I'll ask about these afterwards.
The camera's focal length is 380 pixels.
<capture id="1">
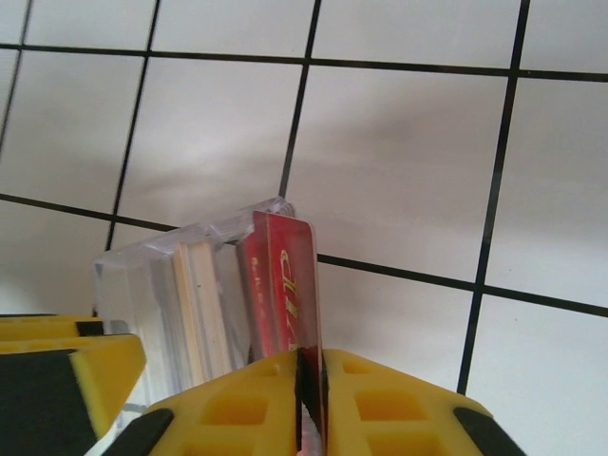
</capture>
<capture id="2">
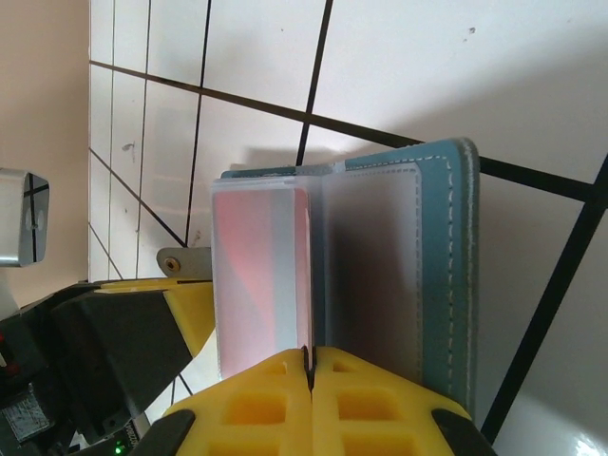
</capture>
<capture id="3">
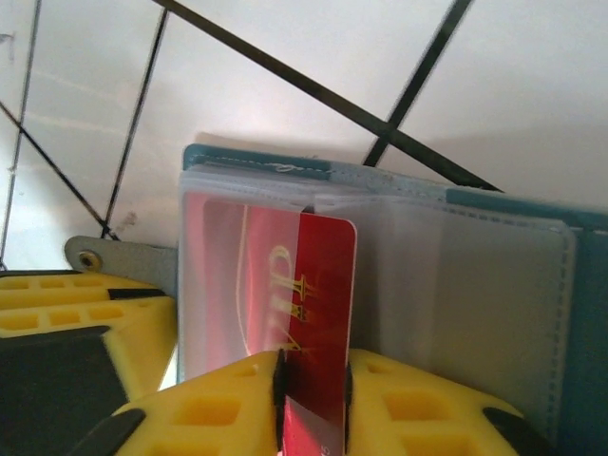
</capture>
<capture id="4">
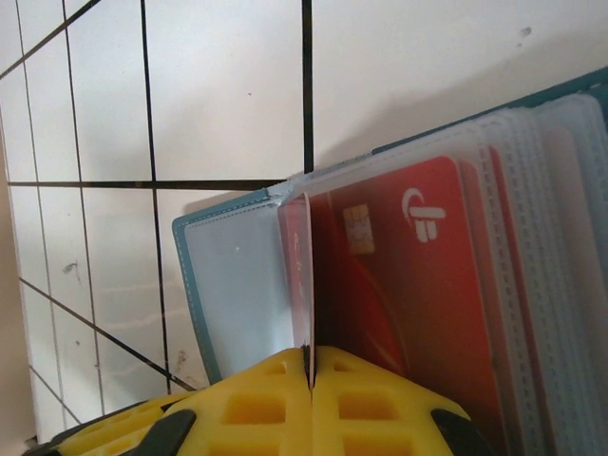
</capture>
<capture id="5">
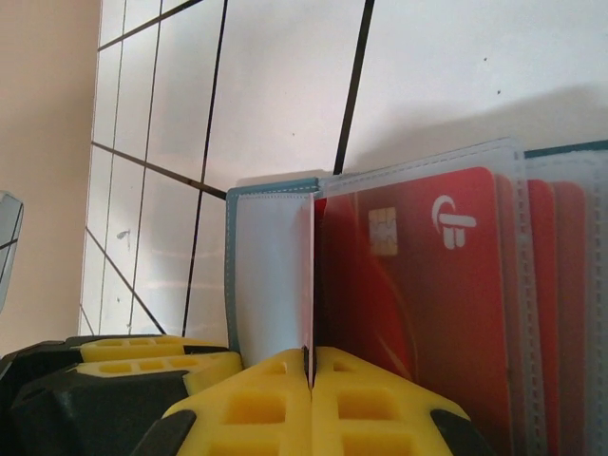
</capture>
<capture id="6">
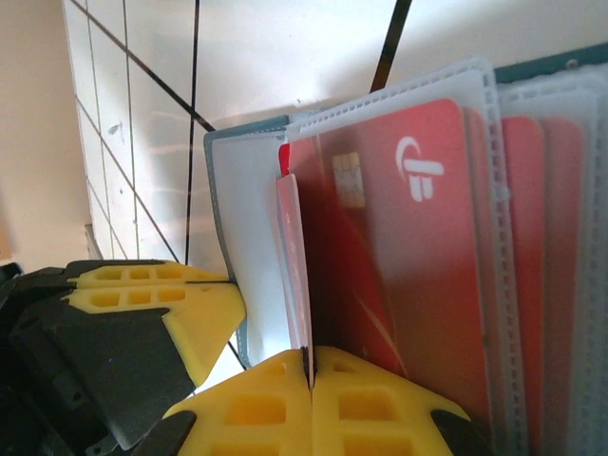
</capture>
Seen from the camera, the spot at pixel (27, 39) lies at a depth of 409 mm.
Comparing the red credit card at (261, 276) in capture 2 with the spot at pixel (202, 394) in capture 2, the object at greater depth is the red credit card at (261, 276) in capture 2.
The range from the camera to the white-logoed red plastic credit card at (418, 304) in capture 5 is 89 mm.
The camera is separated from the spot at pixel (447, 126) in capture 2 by 103 mm.
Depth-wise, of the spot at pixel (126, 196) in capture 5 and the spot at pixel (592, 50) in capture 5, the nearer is the spot at pixel (592, 50) in capture 5.
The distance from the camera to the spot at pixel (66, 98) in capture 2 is 477 mm.
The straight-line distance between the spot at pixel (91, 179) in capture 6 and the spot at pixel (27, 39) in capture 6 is 162 mm.
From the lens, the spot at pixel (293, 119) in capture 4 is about 120 mm away.
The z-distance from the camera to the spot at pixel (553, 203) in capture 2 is 85 mm.
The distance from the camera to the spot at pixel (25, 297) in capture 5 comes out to 492 mm.
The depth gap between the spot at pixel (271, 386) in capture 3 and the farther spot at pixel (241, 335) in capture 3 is 31 mm.
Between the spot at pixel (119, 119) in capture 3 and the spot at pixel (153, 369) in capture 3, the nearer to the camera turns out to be the spot at pixel (153, 369) in capture 3.
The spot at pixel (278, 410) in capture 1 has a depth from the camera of 63 mm.
